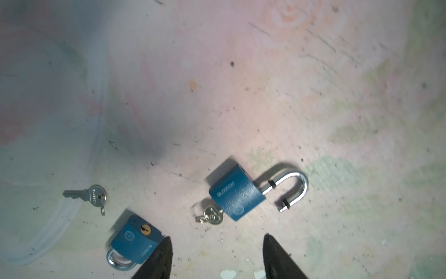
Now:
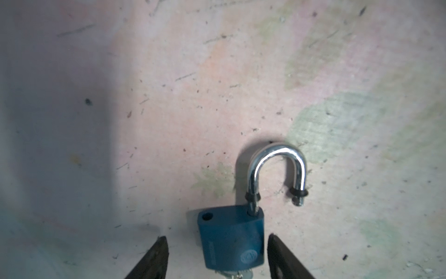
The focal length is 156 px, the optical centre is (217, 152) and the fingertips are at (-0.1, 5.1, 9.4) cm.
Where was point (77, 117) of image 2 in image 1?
[218, 65]
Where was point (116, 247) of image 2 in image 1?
[161, 157]
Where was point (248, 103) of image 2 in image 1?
[307, 132]
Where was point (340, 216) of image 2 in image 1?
[303, 226]
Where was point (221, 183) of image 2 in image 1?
[261, 163]
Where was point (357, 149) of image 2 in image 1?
[335, 194]
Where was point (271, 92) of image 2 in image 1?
[320, 135]
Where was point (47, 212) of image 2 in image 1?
[138, 100]
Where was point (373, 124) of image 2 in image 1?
[349, 185]
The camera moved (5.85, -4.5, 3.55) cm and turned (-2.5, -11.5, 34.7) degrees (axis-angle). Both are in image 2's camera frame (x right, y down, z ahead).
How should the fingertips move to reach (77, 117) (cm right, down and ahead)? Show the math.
Match in image 1: (218, 65)
Lens distortion: small
Corrected for the turn = (218, 65) rotated by (2.5, 11.5, -34.7) degrees = (195, 63)
Parallax in x = 195 − 77 = 118 px
Pixels from centre = 195 − 217 = -22 px
Depth = (focal length × move right − pixels from centre × move ahead) ÷ parallax = (156 × 5.85 − (-22) × 3.55) ÷ 118 = (912.6 − (-78.1)) ÷ 118 = 990.7 ÷ 118 = 8.4 cm
Right of the camera = (x − centre x) × depth ÷ focal length = (77 − 217) × 8.4 ÷ 156 = -7.5 cm
Down from the camera = (y − centre y) × depth ÷ focal length = (117 − 152) × 8.4 ÷ 156 = -1.9 cm
Offset = (right, down, depth) − fingertips = (-7.5, -1.9, 8.4) − (-0.1, 5.1, 9.4) = (-7.4, -7.0, -1.0) cm
If I closed now, would that point be between the fingertips? no
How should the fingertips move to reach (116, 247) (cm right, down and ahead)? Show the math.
Match in image 1: (161, 157)
Lens distortion: small
Corrected for the turn = (161, 157) rotated by (2.5, 11.5, -34.7) degrees = (203, 171)
Parallax in x = 203 − 116 = 87 px
Pixels from centre = 203 − 217 = -14 px
Depth = (focal length × move right − pixels from centre × move ahead) ÷ parallax = (156 × 5.85 − (-14) × 3.55) ÷ 87 = (912.6 − (-49.7)) ÷ 87 = 962.3 ÷ 87 = 11.1 cm
Right of the camera ≈ -7.2 cm
Down from the camera ≈ 6.2 cm
Offset = (right, down, depth) − fingertips = (-7.2, 6.2, 11.1) − (-0.1, 5.1, 9.4) = (-7.1, 1.1, 1.7) cm
If I closed now, would that point be between the fingertips? no
